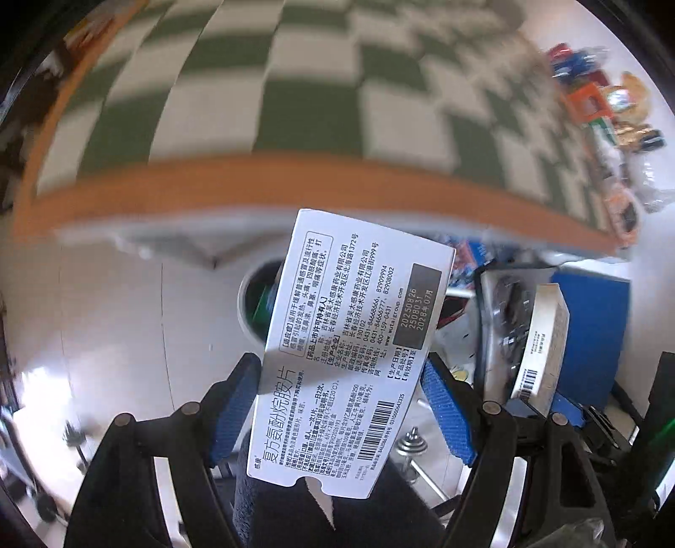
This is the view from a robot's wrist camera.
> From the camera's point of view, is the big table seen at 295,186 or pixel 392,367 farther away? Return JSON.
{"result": "big table seen at 295,186"}
